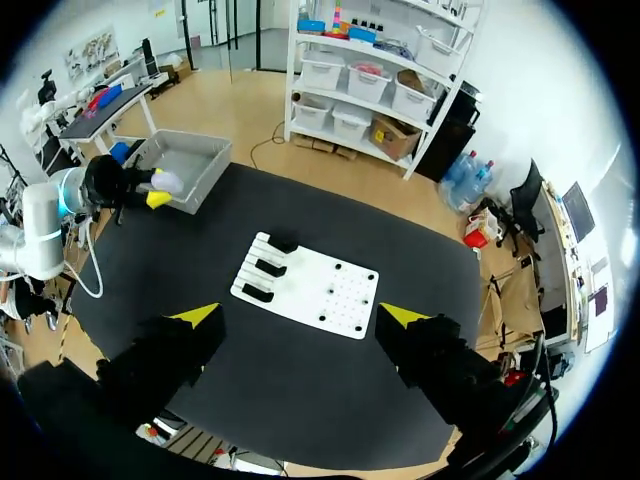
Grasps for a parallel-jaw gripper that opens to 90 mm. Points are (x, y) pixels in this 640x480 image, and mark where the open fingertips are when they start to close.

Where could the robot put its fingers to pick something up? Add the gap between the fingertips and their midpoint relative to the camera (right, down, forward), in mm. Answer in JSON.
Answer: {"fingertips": [[254, 305], [262, 286]], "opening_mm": 42, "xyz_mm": [-98, 127, 408]}

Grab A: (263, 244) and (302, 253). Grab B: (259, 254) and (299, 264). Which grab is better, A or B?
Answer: A

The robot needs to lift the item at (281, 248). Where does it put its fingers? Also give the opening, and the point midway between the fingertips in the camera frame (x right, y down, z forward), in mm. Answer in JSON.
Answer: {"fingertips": [[276, 234], [290, 263]], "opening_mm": 78, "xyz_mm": [-54, 34, 469]}

